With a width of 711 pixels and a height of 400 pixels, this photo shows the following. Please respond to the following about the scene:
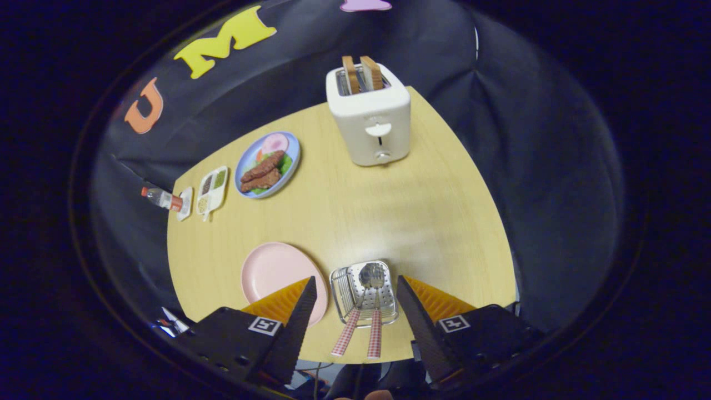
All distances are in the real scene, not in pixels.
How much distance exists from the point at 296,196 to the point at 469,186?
37.2 cm

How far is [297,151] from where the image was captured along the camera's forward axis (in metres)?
0.383

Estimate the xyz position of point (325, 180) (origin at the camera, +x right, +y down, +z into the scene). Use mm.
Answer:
(-76, -56, 379)

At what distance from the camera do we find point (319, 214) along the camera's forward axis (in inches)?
13.77

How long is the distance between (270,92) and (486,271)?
0.825 m

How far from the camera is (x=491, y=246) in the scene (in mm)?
269

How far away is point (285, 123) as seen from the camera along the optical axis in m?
0.477

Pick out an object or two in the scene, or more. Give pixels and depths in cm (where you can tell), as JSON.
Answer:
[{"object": "wire cutlery holder", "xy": [340, 289]}, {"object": "pink plate", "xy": [272, 272], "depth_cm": 31.0}, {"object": "fork", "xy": [375, 328]}]

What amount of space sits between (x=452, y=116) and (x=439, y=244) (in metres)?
0.766

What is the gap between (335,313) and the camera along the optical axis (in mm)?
266

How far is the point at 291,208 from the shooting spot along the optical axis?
366 mm

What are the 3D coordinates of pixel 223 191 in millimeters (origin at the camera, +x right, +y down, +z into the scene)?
(-390, -40, 397)

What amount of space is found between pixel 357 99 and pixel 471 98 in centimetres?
67.8

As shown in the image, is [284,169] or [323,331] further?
[284,169]

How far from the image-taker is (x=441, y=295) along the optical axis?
10.0cm

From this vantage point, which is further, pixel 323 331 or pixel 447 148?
pixel 447 148

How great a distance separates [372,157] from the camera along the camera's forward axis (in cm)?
32.7

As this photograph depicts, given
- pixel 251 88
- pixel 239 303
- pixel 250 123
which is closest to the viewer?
pixel 239 303
